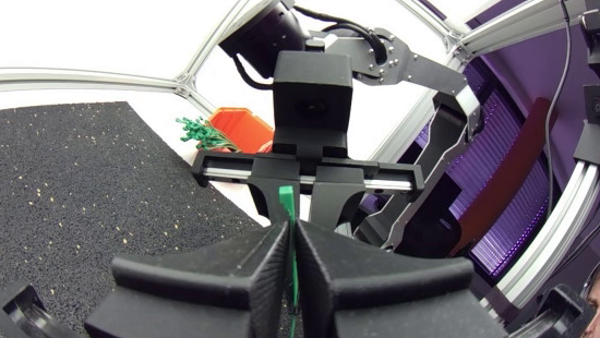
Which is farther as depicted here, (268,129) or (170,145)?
(268,129)

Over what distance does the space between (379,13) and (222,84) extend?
2.028 feet

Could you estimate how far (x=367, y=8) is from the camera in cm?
70.2

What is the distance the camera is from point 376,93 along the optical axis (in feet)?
2.530

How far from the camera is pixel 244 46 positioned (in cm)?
15.9

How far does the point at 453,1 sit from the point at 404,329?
85.4 centimetres

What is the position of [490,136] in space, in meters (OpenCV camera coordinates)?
(2.224, -0.344, 2.243)

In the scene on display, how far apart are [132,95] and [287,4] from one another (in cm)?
60.0

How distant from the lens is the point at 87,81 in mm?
394

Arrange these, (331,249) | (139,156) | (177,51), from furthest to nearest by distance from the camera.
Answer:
(177,51) → (139,156) → (331,249)

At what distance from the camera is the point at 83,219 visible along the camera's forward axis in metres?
0.204

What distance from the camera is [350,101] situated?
0.424 ft

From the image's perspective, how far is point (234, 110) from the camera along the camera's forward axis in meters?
0.625

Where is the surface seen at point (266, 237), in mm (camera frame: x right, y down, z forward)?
(-11, 23, 79)

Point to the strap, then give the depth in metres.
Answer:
[287,202], 0.109 metres

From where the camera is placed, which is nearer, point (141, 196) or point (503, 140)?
point (141, 196)

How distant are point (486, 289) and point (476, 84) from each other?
267.0 centimetres

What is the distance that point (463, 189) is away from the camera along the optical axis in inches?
95.11
